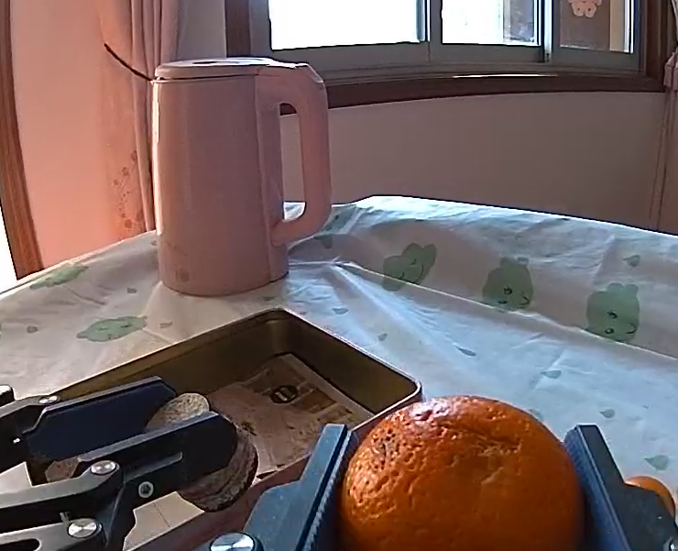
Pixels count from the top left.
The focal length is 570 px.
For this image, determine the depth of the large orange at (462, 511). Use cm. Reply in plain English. Seen from the camera, the large orange at (462, 511) lies at a depth of 8.1 centimetres.
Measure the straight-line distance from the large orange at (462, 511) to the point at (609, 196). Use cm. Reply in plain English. The segment joining the large orange at (462, 511) and the point at (609, 196) has a length of 219.1 centimetres.
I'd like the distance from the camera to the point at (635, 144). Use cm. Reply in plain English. The range from the camera to the point at (635, 144) is 198.5 centimetres.
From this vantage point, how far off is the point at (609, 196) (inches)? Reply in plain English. The depth of the point at (609, 196) is 78.3 inches.
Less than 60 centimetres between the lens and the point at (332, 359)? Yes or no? yes
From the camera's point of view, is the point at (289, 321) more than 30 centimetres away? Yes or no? yes
